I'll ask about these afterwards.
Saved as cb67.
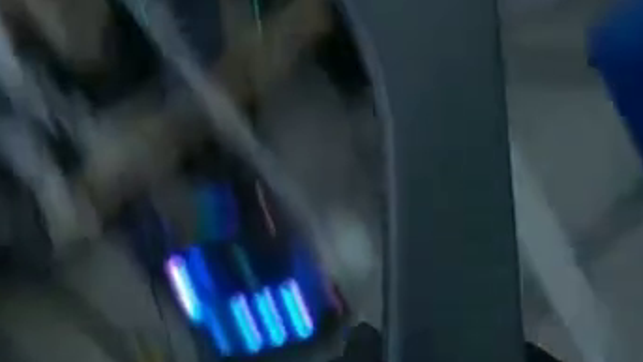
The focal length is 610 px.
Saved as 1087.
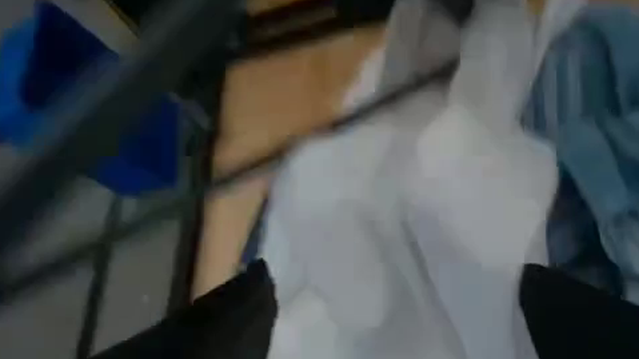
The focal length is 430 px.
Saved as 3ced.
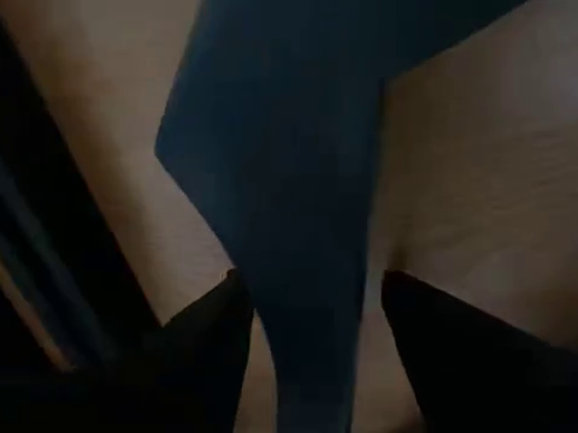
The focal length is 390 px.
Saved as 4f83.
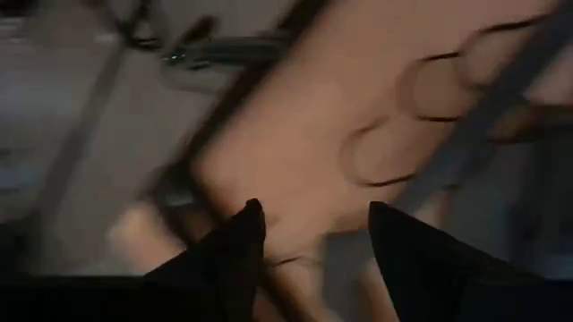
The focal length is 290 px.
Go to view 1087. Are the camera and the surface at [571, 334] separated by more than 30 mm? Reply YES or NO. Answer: YES
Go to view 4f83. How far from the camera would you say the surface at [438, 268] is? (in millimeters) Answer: About 64 mm
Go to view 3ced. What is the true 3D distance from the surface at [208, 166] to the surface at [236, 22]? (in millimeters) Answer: About 34 mm
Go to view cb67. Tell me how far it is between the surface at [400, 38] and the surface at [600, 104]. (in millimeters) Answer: About 2474 mm
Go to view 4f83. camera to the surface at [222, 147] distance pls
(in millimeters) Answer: About 316 mm
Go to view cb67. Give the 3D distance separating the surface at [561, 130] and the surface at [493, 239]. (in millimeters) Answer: About 2433 mm
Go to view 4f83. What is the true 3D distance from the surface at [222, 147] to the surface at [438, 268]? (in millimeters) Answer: About 277 mm
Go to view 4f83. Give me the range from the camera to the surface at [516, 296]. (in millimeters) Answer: About 45 mm
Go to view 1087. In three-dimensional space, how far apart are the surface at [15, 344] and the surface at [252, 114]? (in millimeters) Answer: About 1633 mm
